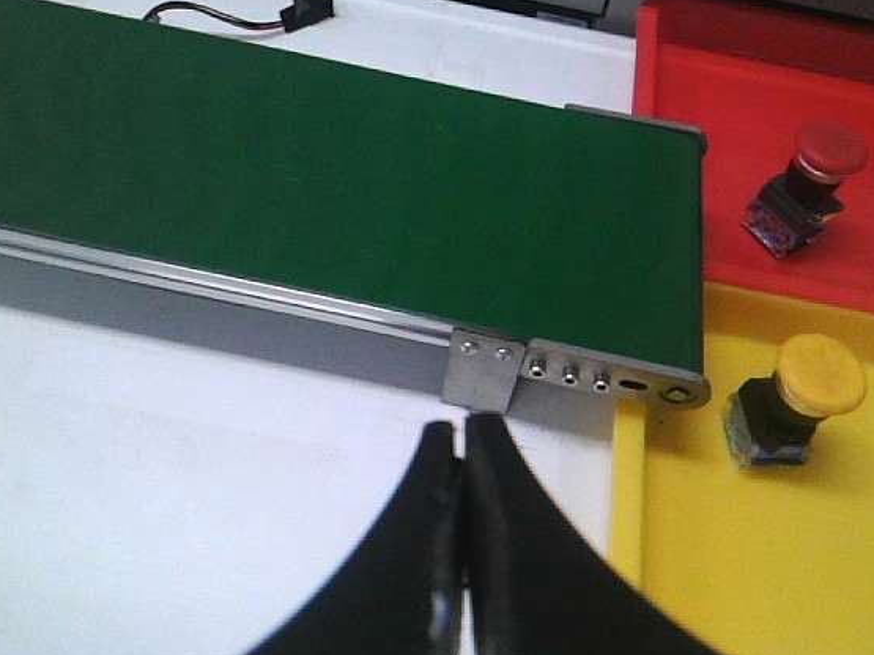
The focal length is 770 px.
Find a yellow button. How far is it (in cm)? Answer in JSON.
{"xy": [819, 375], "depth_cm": 32.9}
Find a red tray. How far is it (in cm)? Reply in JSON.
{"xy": [739, 71], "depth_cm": 56.2}
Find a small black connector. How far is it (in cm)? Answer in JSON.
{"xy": [312, 5], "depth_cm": 54.2}
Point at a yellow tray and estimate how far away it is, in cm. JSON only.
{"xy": [830, 559], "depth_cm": 35.7}
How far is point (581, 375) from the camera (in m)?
0.338
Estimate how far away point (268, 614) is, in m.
0.324
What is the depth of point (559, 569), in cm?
7.4
